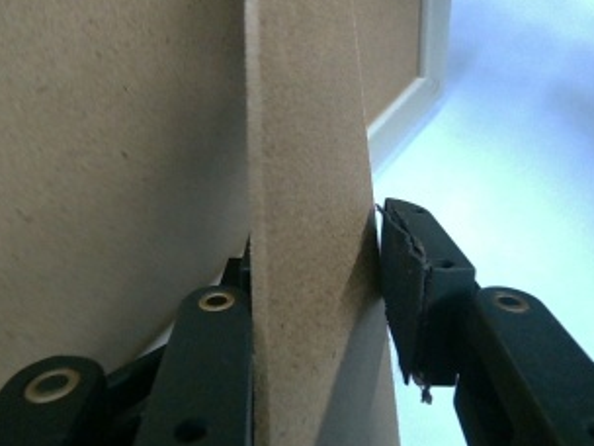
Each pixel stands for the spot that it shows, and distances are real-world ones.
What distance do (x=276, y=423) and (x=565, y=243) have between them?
202mm

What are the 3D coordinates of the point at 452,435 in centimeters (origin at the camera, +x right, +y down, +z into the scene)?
(6.0, 8.2, 16.3)

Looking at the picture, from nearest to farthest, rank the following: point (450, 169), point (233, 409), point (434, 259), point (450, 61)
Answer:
point (233, 409), point (434, 259), point (450, 169), point (450, 61)

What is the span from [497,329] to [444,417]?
4.75 inches

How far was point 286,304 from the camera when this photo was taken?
0.072 meters

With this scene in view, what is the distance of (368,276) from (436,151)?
0.154 m

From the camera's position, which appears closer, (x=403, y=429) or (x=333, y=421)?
(x=333, y=421)

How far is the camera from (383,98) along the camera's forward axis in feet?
0.714

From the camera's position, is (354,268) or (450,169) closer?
(354,268)

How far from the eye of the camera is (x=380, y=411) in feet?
0.314

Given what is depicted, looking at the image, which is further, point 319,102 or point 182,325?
point 319,102

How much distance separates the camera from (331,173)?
8.9 cm

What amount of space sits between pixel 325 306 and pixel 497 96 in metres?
0.228

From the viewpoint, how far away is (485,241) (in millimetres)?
205

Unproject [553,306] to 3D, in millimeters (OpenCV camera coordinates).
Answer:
(119, 39, 195)

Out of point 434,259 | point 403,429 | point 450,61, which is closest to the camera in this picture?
point 434,259

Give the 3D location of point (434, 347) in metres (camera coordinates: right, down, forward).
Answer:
(0.025, 0.023, 0.078)

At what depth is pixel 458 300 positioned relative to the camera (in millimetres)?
75

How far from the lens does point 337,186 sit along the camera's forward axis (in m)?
0.090

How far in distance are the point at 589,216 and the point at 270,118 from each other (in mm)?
218

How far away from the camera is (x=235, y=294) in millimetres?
75

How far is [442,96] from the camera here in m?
0.246

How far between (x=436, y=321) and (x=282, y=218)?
0.110 ft
